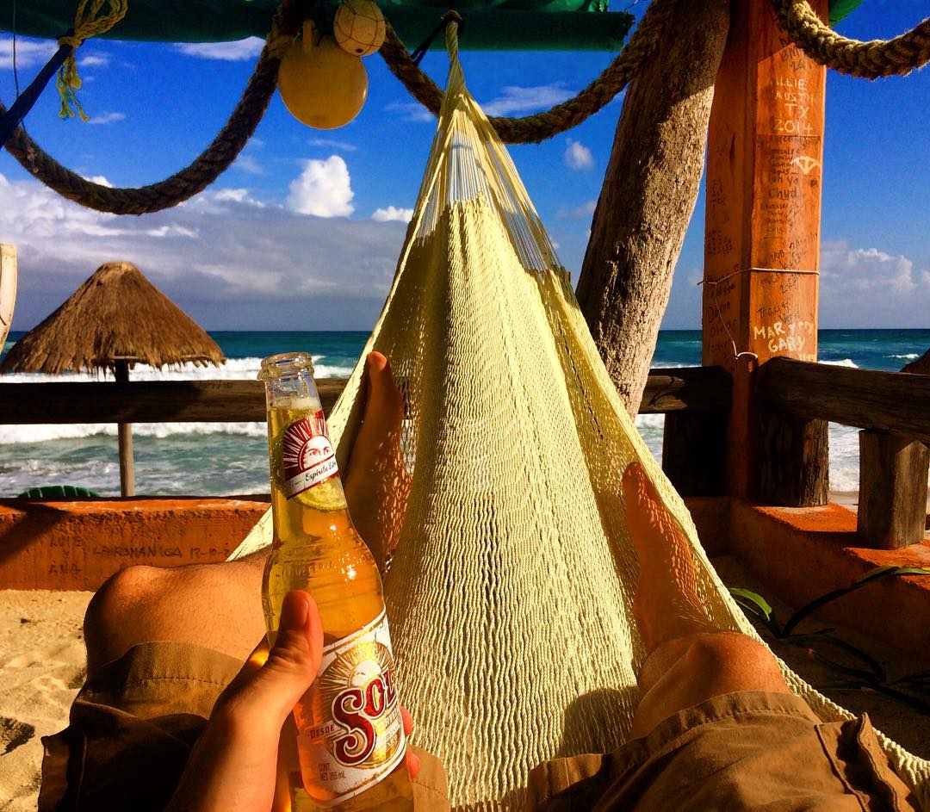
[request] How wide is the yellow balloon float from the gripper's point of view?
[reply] 0.23 m
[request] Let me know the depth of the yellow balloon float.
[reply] 2.56 m
